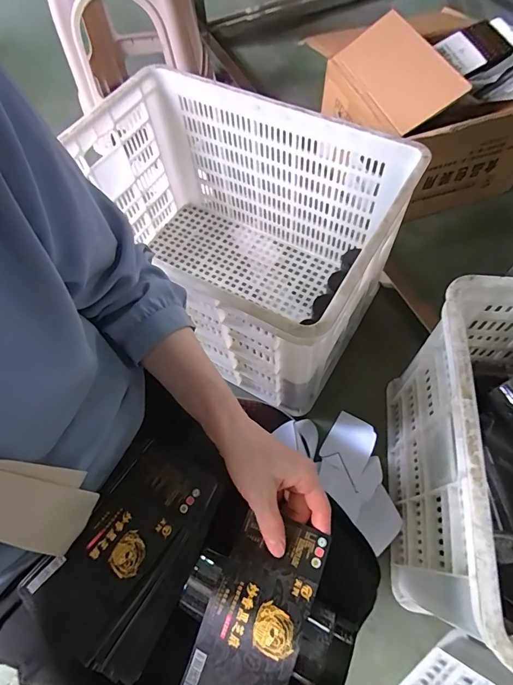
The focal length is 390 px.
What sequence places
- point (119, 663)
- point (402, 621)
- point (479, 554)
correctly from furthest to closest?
1. point (402, 621)
2. point (479, 554)
3. point (119, 663)

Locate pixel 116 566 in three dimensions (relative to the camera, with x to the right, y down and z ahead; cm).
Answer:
(-13.4, 21.5, 37.7)

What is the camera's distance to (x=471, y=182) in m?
0.956

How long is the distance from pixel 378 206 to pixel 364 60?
34.2 centimetres

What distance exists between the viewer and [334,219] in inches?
34.01

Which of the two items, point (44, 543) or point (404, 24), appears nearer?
point (44, 543)

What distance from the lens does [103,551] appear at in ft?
1.271

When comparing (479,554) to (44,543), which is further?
(479,554)

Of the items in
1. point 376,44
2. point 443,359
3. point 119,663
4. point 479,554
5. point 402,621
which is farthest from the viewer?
point 376,44

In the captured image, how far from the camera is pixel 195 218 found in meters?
1.063

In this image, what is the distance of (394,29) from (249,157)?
402 millimetres

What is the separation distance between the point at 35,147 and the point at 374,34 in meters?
0.871

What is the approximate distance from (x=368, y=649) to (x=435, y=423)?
0.394 m

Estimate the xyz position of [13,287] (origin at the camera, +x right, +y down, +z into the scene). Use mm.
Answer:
(-163, -37, 263)

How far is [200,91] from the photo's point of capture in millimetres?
788

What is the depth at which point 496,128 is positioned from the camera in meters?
0.817

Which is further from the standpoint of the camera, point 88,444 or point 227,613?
point 88,444

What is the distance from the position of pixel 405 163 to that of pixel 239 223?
0.469 meters

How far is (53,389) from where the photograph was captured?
0.330 metres

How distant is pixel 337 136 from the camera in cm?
70.5

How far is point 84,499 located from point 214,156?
2.580ft

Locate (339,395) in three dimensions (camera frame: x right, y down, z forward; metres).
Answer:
(0.177, 0.112, 0.835)

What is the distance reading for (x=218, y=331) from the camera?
678mm
